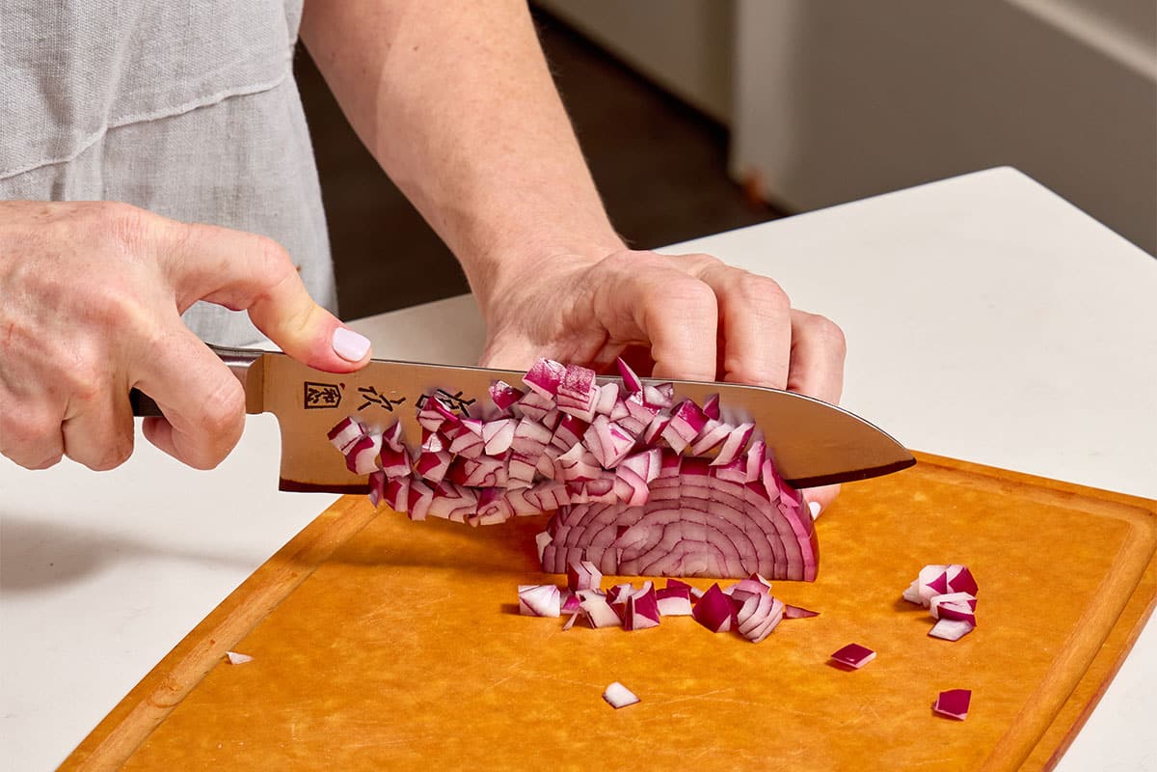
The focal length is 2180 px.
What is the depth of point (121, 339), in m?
0.550
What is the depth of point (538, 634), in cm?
59.0
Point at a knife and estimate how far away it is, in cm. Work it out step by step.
Pixel: (465, 393)
Endpoints: (129, 399), (910, 456)
Size in pixels = √((910 − 129)² + (456 − 399)²) = 783 px
Real size ≈ 21.5 cm
Distance from the camera = focal length × real size / size in pixels = 2180 × 21.5 / 783 = 59.9 cm
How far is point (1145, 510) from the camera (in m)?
0.614
